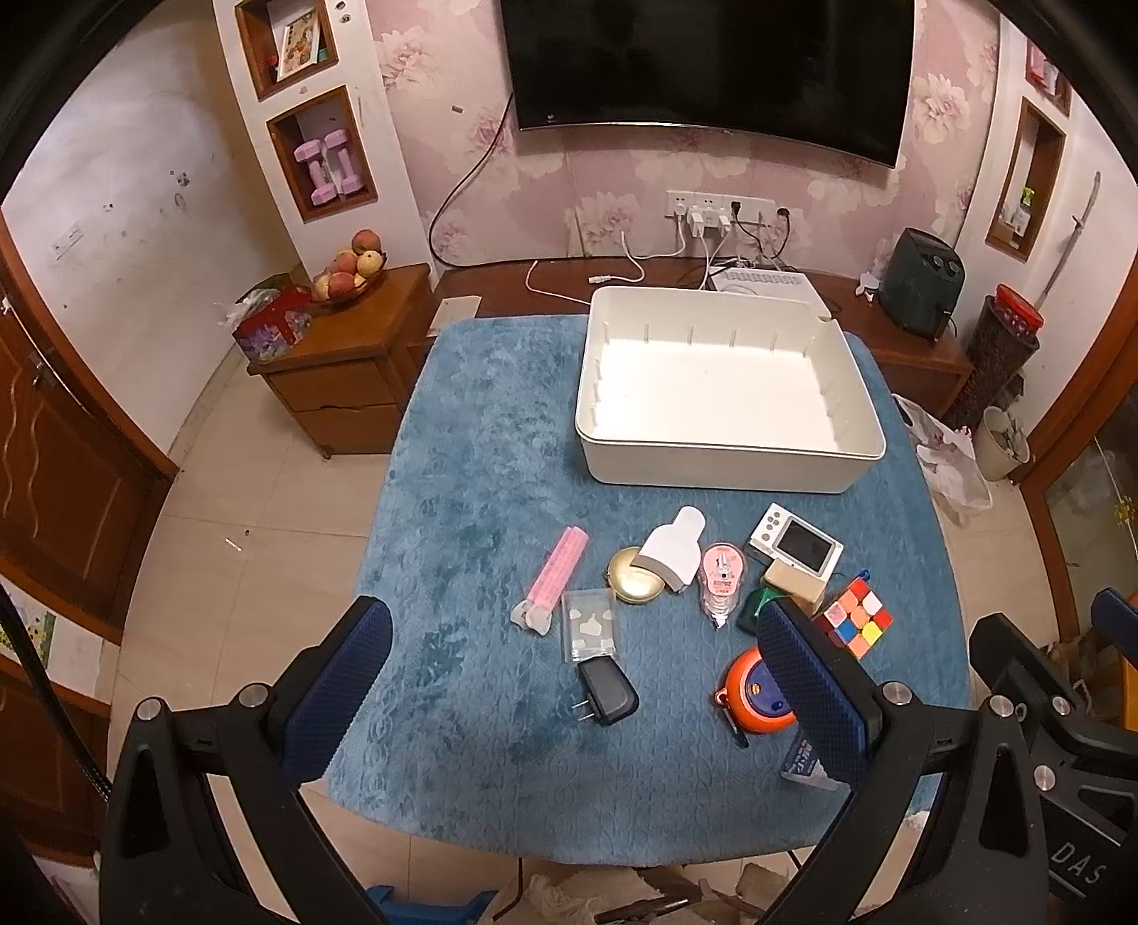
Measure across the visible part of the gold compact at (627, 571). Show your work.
True size ≈ 5.3 cm
Edges: (614, 554), (649, 601)
Size in the image = √((649 − 614)² + (601 − 554)²) = 59 px
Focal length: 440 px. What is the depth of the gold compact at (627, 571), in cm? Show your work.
Depth = focal length × true size / size in the image = 440 × 5.3 / 59 = 39.5 cm
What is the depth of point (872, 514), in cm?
39.9
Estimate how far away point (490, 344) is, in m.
0.588
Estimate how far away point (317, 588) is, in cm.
112.1
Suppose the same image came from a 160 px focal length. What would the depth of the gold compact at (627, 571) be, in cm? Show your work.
Depth = focal length × true size / size in the image = 160 × 5.3 / 59 = 14.4 cm
